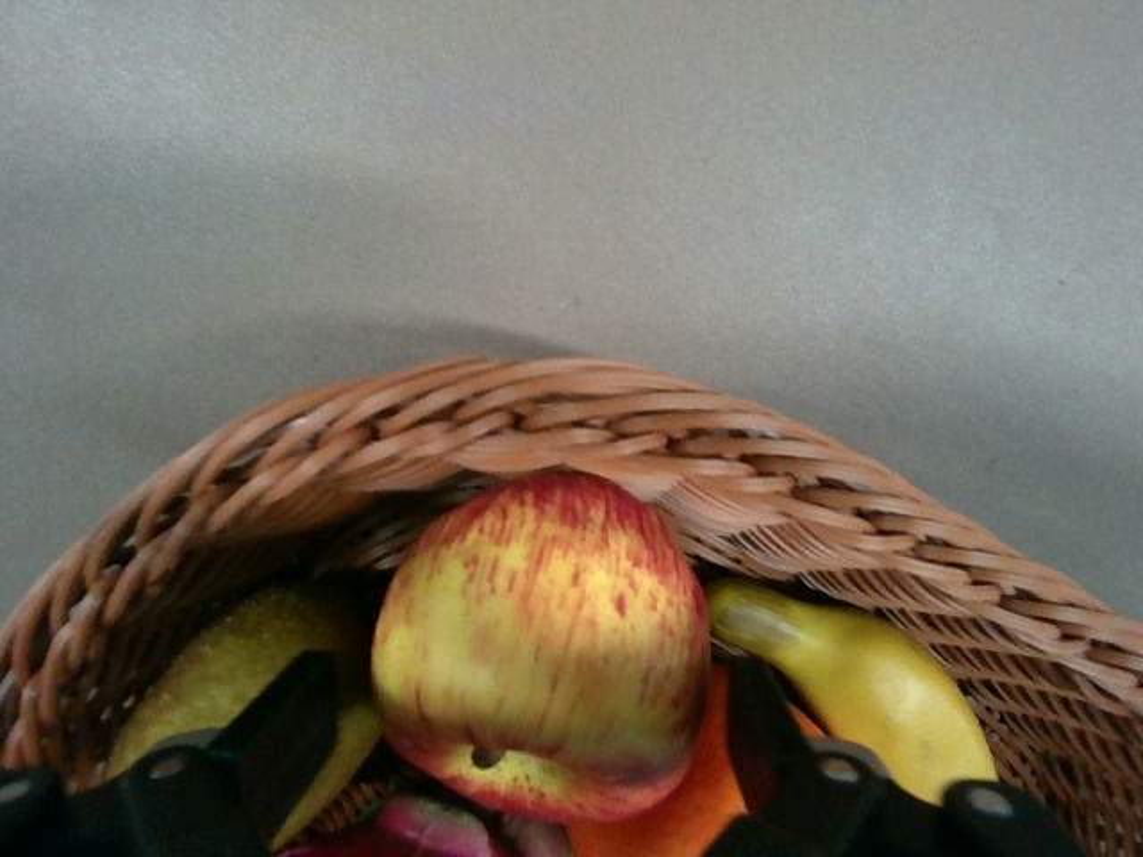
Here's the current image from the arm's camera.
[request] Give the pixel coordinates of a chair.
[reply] I can't find the chair in this picture.
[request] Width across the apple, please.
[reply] 6.4 cm
